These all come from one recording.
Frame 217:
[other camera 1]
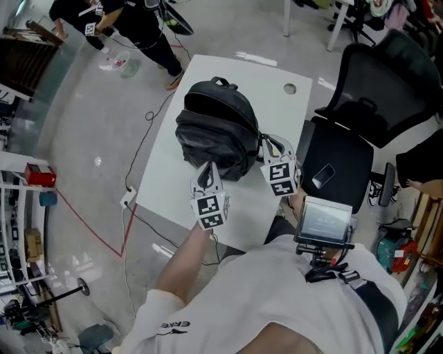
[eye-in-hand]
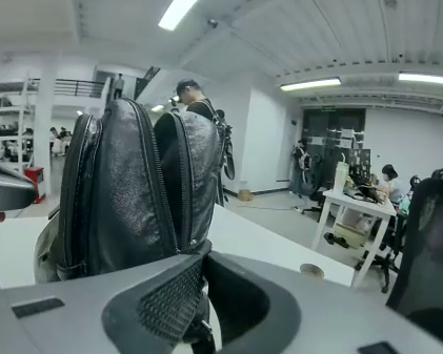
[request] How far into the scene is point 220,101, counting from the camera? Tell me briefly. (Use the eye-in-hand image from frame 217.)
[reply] The camera is 3.69 m from point 220,101.
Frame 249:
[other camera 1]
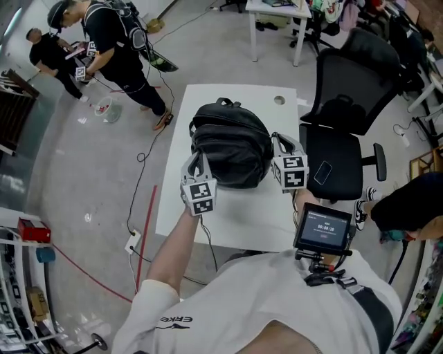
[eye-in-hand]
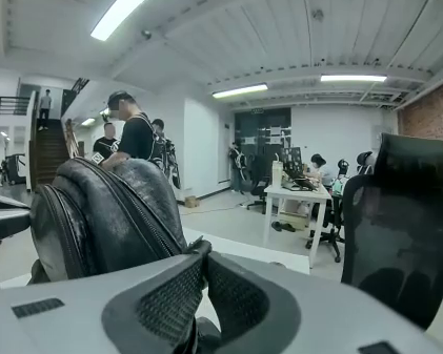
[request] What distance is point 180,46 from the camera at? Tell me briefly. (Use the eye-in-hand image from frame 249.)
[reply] I'd say 2.07 m.
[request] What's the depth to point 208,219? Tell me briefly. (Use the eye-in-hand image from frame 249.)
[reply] Point 208,219 sits about 2.72 m away.
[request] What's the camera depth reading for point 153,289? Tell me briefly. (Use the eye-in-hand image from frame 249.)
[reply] Roughly 0.06 m.
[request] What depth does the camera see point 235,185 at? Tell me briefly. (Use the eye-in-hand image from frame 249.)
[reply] About 4.99 m from the camera.
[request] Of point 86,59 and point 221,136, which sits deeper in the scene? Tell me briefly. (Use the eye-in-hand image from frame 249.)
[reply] I'd go with point 221,136.
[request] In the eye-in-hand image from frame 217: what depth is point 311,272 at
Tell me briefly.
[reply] Point 311,272 sits about 0.31 m away.
